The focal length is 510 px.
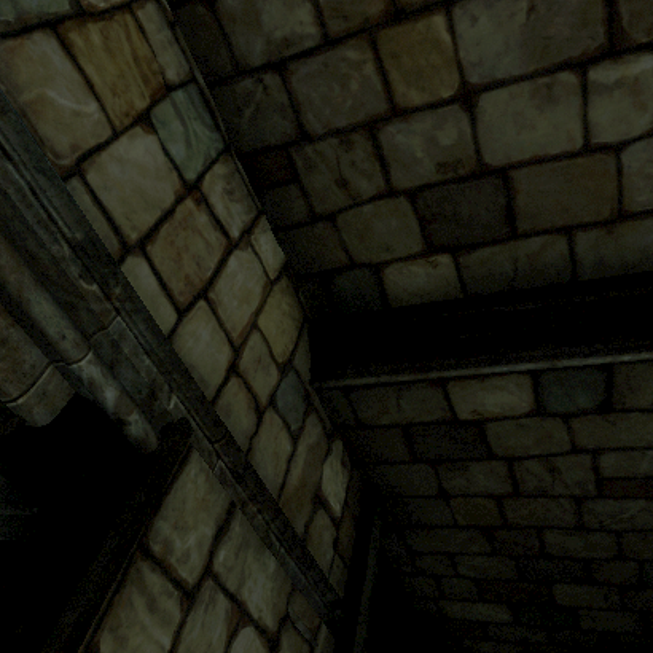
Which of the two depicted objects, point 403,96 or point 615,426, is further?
point 615,426

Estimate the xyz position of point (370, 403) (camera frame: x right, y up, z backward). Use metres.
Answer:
(0.25, -0.44, -3.01)

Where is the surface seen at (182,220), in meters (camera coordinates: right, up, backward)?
(-0.60, 0.44, -2.08)

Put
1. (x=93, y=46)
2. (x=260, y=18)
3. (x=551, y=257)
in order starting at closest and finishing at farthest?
(x=93, y=46) → (x=260, y=18) → (x=551, y=257)

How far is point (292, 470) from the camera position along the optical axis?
2.68 metres

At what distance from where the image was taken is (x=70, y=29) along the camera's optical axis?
1624mm

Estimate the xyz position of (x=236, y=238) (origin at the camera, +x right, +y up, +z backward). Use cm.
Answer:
(-43, 43, -242)

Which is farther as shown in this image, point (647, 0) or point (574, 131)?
point (574, 131)

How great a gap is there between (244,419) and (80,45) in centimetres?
159

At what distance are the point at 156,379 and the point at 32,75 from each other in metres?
1.04

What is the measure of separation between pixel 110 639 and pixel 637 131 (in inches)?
103

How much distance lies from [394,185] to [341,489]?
1877 millimetres

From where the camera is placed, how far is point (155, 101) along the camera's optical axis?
1.99 m

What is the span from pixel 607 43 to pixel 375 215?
1.21 meters

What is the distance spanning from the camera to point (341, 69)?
2.14 metres

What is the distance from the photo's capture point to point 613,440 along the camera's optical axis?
2781 mm

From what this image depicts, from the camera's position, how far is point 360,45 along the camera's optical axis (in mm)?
2056

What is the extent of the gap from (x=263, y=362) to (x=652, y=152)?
77.7 inches

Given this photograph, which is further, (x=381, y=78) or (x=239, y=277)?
(x=239, y=277)

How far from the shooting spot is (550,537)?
3.49m

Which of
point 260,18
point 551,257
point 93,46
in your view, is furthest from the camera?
point 551,257

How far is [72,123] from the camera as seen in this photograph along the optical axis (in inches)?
63.0

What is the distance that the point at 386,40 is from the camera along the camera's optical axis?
2025 millimetres
